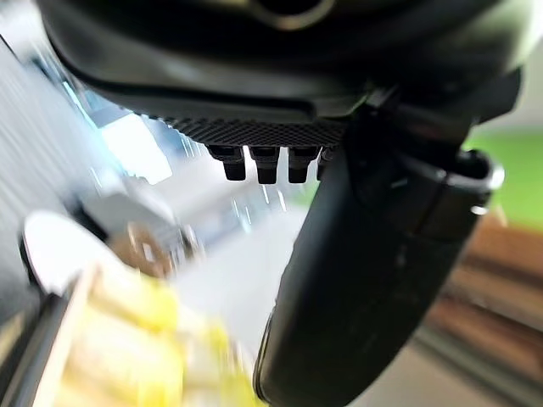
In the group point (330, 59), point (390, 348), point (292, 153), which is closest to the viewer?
point (330, 59)

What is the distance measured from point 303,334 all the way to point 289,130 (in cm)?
6.2

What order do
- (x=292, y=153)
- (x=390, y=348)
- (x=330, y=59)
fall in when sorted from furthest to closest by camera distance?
(x=292, y=153)
(x=390, y=348)
(x=330, y=59)

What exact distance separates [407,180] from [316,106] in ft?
0.08

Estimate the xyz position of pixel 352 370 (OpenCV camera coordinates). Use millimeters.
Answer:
(20, 47, 77)

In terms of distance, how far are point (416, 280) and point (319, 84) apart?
1.99 inches

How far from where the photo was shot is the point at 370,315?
0.07m

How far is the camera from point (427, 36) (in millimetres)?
44

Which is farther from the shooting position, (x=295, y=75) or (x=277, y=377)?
(x=277, y=377)

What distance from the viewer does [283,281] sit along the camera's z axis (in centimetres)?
8.7

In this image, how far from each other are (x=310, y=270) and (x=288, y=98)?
0.04m

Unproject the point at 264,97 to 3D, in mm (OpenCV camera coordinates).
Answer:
(-4, -25, 55)

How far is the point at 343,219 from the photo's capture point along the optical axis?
0.06 metres

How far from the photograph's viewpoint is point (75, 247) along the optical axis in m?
1.00

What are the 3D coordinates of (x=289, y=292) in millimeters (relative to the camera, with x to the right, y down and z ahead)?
(1, 25, 81)

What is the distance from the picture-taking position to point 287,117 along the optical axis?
6.0 cm

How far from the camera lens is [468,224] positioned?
0.185ft

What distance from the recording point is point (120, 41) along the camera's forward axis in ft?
0.15

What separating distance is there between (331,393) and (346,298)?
0.127ft

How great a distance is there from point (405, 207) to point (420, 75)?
0.086 feet

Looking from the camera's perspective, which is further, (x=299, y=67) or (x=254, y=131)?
(x=254, y=131)

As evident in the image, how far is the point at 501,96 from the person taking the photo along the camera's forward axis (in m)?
0.05
